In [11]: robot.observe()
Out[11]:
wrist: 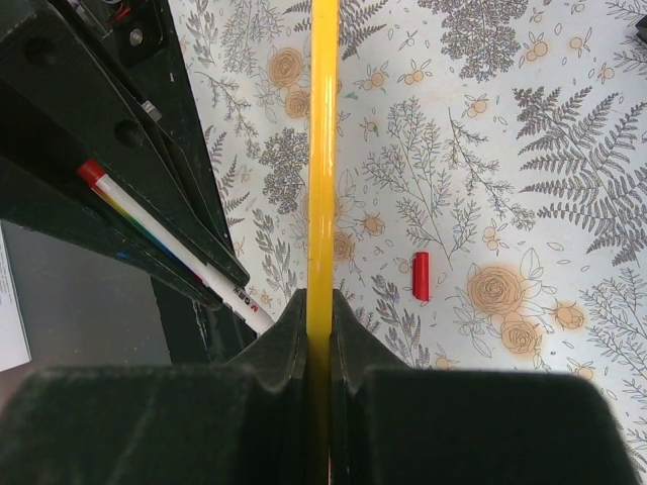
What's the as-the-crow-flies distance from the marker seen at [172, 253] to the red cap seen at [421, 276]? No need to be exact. 0.23 metres
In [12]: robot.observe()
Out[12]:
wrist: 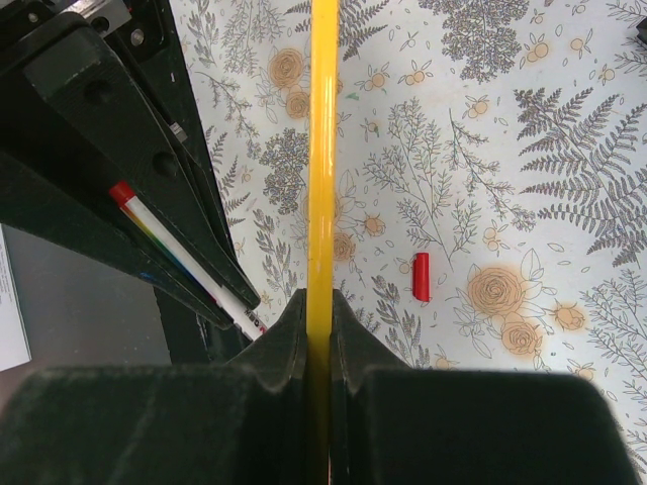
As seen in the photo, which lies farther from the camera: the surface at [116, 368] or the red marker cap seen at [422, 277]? The red marker cap seen at [422, 277]
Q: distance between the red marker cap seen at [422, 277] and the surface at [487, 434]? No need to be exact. 0.32 metres
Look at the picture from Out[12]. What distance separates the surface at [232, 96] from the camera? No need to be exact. 0.42 metres
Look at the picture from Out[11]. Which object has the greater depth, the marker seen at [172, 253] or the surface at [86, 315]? The surface at [86, 315]
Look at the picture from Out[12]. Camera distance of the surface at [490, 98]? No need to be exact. 0.33 metres
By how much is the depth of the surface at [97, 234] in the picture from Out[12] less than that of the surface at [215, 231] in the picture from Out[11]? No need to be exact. 0.05 metres
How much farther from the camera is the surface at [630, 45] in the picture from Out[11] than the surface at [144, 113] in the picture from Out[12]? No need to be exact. 0.16 metres
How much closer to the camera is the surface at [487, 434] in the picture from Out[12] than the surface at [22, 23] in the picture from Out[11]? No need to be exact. 0.07 metres
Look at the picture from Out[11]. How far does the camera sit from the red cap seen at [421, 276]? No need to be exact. 0.34 metres
